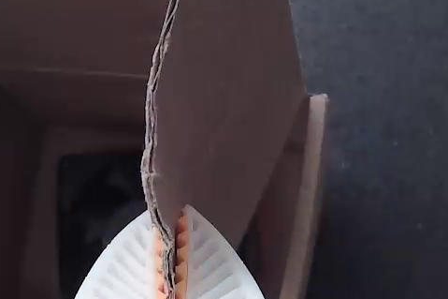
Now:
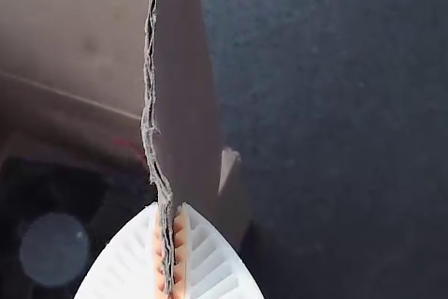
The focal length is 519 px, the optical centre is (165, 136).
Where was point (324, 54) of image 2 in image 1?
[418, 47]
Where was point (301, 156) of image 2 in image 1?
[404, 138]
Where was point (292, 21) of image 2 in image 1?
[388, 14]
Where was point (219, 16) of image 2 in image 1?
[321, 4]
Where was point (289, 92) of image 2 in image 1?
[390, 79]
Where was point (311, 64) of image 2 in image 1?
[408, 55]
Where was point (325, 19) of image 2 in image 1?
[416, 14]
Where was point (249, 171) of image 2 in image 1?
[358, 151]
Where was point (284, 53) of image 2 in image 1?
[384, 43]
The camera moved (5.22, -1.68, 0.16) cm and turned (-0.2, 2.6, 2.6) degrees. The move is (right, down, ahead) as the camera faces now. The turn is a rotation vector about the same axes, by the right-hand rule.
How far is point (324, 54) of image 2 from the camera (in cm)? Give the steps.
In image 1: (418, 47)
Lens distortion: too large to triangulate
Depth by eye: about 30.1 cm
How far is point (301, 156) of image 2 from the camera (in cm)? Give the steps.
In image 1: (404, 138)
Lens distortion: too large to triangulate
Depth by eye: about 27.7 cm
